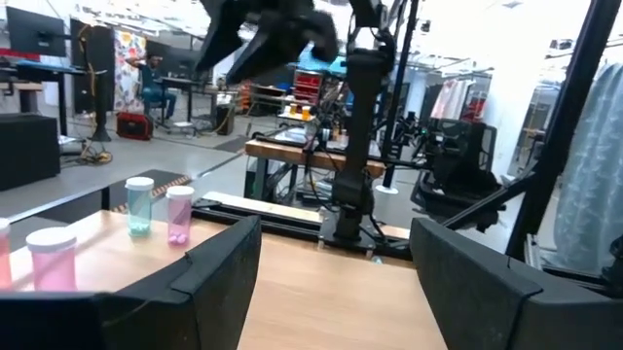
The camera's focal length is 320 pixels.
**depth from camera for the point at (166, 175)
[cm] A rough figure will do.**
Approximately 340 cm

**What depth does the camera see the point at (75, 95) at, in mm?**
Approximately 3854 mm

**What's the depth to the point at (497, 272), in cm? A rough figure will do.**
Approximately 7 cm

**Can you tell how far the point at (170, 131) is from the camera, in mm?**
Approximately 5344 mm

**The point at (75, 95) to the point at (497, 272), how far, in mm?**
Approximately 4934 mm

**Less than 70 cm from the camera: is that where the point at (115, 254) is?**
Yep

